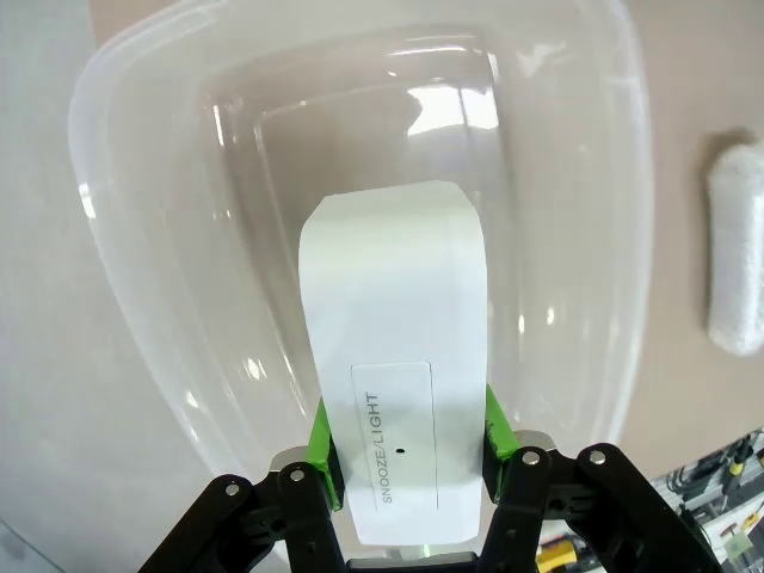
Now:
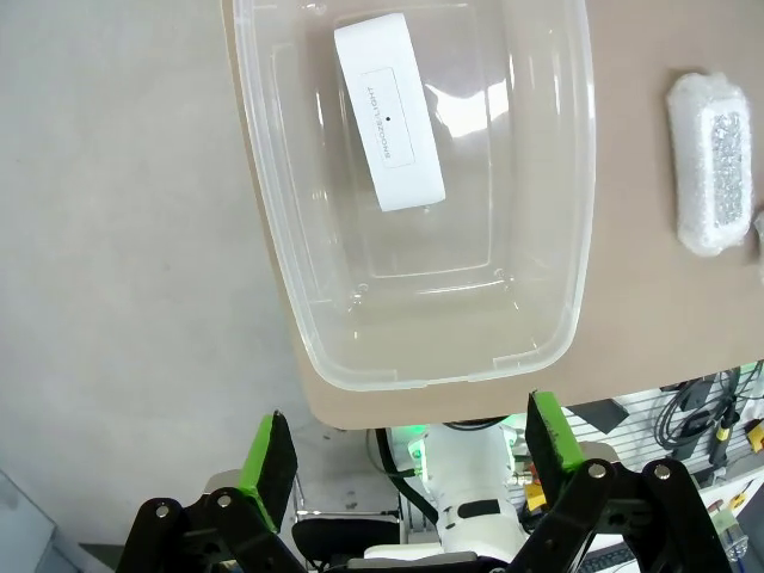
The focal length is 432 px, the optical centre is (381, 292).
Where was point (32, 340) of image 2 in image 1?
[18, 406]
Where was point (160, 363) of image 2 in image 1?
[147, 425]
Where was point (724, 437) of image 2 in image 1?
[737, 471]
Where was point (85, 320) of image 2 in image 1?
[67, 386]
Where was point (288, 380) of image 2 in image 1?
hidden
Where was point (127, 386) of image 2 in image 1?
[117, 448]
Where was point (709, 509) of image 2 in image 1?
[724, 533]
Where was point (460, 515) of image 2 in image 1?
out of view
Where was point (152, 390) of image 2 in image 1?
[142, 451]
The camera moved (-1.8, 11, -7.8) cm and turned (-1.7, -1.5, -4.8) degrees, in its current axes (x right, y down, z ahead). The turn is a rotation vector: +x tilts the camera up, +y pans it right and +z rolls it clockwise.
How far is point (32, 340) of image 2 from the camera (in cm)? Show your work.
Same point in image 1: (18, 406)
Lens distortion: too large to triangulate
Depth by eye ≈ 153.9 cm
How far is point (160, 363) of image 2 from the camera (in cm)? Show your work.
Same point in image 1: (147, 425)
Lens distortion: too large to triangulate
Depth by eye ≈ 157.3 cm
